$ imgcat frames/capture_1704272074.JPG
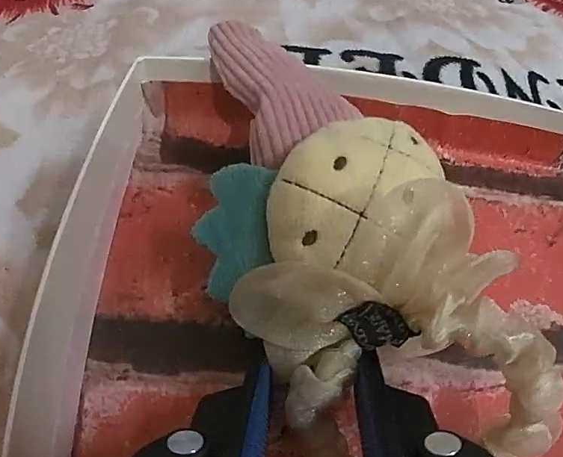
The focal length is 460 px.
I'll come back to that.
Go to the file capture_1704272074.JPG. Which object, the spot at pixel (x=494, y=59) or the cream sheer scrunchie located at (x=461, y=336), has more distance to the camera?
The spot at pixel (x=494, y=59).
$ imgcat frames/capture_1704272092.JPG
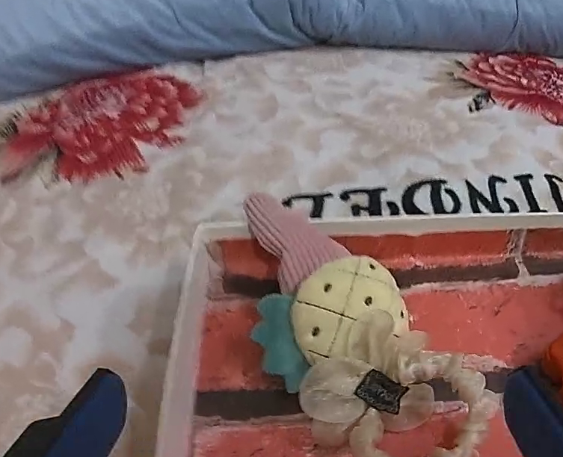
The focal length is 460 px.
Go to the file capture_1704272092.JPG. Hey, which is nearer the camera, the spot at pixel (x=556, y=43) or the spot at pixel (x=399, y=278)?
The spot at pixel (x=399, y=278).
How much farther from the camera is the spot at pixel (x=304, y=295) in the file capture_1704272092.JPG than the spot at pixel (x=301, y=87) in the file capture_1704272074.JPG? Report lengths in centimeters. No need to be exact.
7 cm.
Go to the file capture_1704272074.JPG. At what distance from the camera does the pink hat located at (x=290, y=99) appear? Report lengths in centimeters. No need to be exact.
14 cm.
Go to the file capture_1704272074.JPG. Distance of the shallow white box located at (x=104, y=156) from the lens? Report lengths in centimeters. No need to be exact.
14 cm.
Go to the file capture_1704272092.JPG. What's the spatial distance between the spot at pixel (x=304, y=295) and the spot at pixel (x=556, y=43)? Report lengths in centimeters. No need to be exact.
63 cm.
